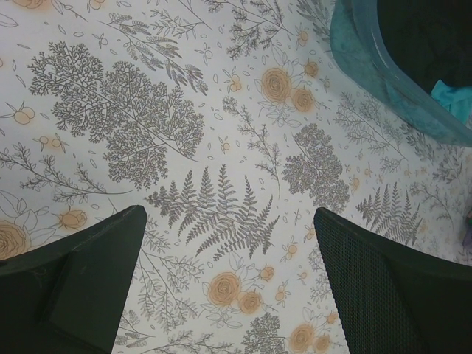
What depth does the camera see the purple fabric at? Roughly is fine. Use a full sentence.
From the look of it, the purple fabric is 0.54 meters from the camera.

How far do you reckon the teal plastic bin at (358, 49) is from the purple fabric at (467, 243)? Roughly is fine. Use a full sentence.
The purple fabric at (467, 243) lies at a distance from the teal plastic bin at (358, 49) of about 0.44 meters.

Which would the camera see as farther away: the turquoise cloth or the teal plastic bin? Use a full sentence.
Checking the turquoise cloth against the teal plastic bin, the farther from the camera turns out to be the turquoise cloth.

